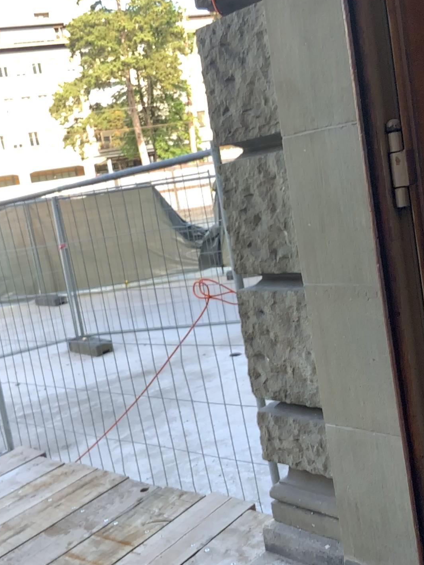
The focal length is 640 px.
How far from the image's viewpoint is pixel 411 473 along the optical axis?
2053mm

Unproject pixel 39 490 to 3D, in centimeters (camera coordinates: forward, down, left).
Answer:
(361, 117, 97)

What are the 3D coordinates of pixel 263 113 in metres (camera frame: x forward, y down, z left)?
(2.28, -0.61, -0.18)

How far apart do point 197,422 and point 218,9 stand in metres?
3.47

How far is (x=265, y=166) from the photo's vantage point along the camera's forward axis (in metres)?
2.34

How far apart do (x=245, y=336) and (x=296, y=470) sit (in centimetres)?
56

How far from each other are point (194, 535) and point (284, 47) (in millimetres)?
2105

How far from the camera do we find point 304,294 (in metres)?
2.30

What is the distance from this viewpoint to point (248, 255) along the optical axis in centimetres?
247

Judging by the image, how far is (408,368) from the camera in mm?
1806

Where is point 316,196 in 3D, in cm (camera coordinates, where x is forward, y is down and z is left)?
(212, -29, -35)

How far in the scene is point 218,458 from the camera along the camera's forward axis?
171 inches

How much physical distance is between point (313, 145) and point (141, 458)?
3171 mm

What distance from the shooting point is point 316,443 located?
245 cm

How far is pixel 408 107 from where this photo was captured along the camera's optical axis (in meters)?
1.66

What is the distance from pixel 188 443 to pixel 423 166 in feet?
11.3

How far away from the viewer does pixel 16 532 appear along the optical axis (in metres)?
3.18
